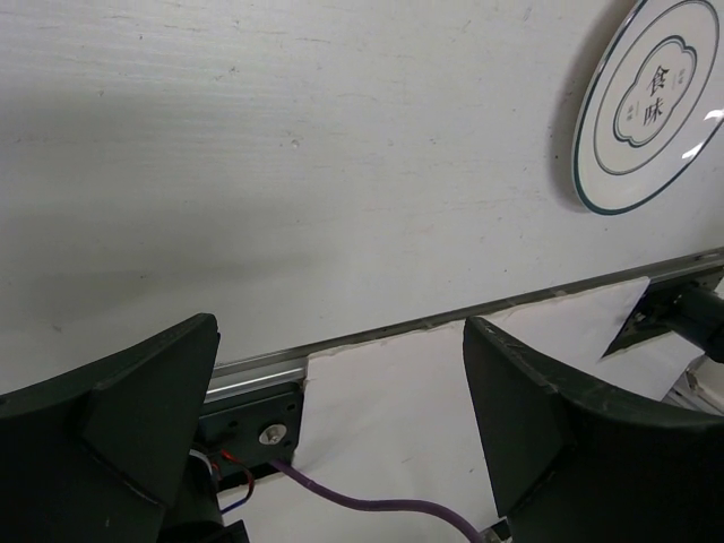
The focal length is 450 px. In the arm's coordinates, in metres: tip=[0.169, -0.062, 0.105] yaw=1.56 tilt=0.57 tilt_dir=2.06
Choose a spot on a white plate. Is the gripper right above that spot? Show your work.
White plate: pixel (652, 112)
Where the gripper would land: (249, 211)
Error right in the picture ≈ 0.302 m
Error up in the picture ≈ 0.009 m
Picture right, in the arm's axes = (cos(yaw), sin(yaw)) = (cos(1.56), sin(1.56)) = (0.011, 1.000)
Picture up, in the arm's axes = (-sin(yaw), cos(yaw)) = (-1.000, 0.011)
Move = error right × picture right + error up × picture up = 0.302 × (0.011, 1.000) + 0.009 × (-1.000, 0.011) = (-0.006, 0.302) m
Target = tip + move = (0.169, -0.062) + (-0.006, 0.302) = (0.163, 0.240) m
Distance to move = √((-0.006)² + 0.302²) = 0.302 m
Lined up (within 0.02 m)? 0.302 ≥ 0.02, so no
